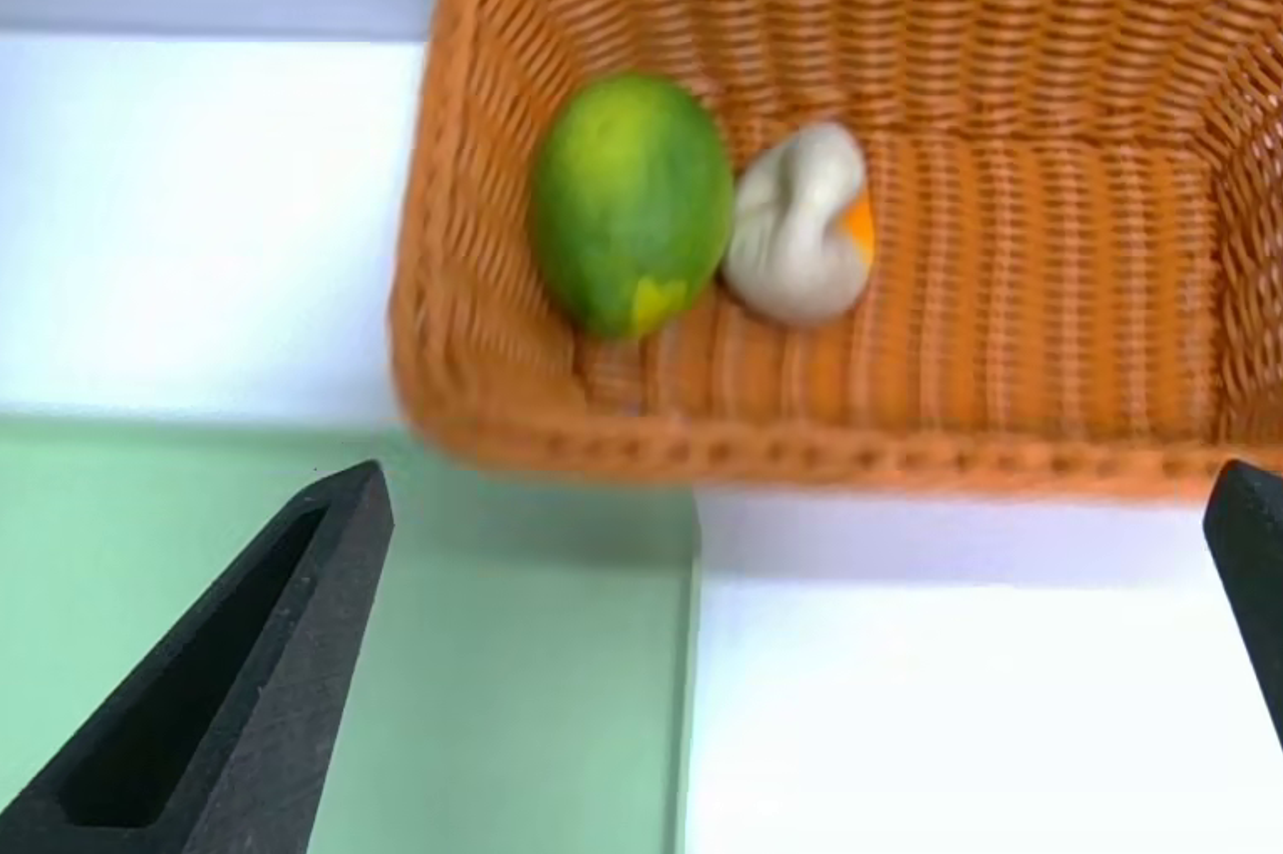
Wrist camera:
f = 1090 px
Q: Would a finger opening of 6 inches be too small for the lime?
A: no
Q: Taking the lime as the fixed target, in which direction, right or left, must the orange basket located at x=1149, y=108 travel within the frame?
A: left
